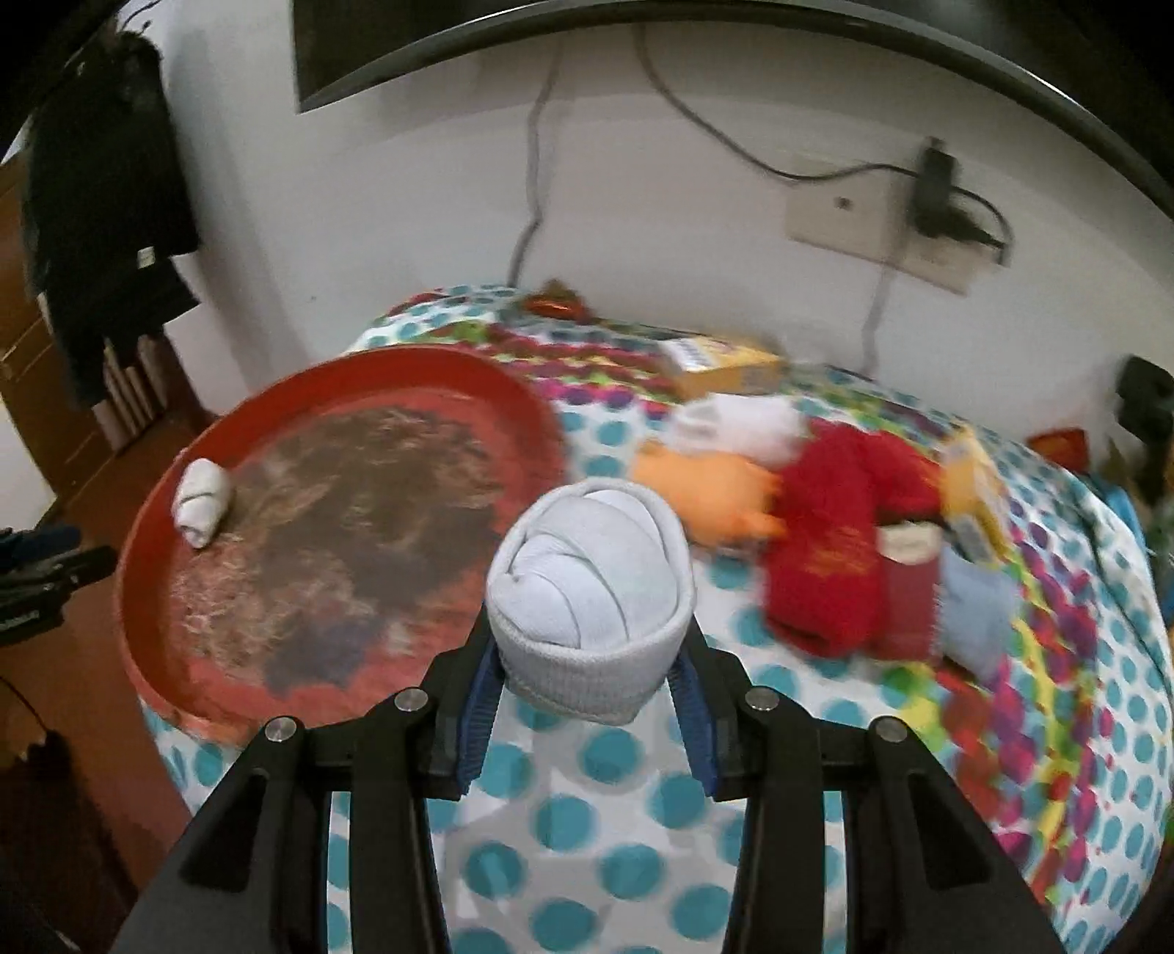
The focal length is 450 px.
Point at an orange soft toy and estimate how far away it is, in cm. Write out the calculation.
Position in the image: (719, 494)
Edges: (699, 543), (714, 452)
Size in pixels = sqrt((714 - 699)^2 + (543 - 452)^2) = 92 px
Actual size: about 4.6 cm
Distance = focal length * actual size / size in pixels = 450 * 4.6 / 92 = 22.5 cm
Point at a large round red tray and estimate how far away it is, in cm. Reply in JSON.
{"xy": [368, 379], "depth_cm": 35.1}
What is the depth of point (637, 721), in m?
0.170
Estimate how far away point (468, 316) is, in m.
0.408
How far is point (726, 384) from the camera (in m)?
0.322
